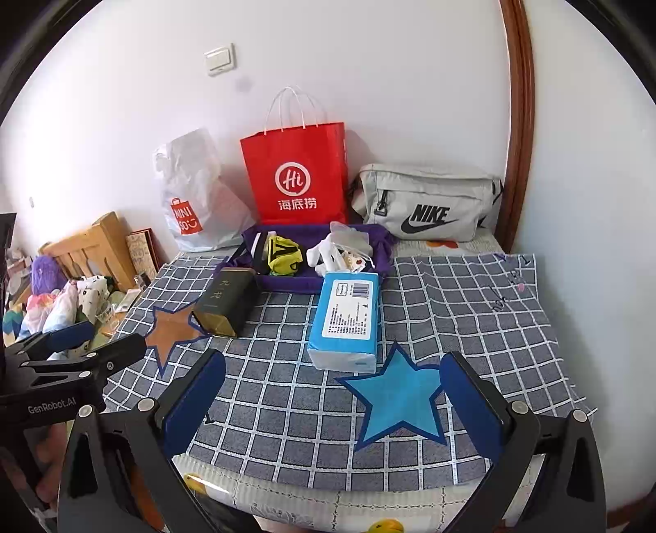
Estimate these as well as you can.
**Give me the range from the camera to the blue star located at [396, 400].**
Roughly 0.298 m from the viewpoint.

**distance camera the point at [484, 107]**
It's roughly 0.472 m from the lens.

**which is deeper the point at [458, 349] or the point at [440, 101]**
My answer is the point at [440, 101].

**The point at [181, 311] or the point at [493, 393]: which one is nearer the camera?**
The point at [493, 393] is closest.

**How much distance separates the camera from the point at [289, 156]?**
I'd say 0.519 m.

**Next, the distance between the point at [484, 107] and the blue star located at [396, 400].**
approx 0.724 m

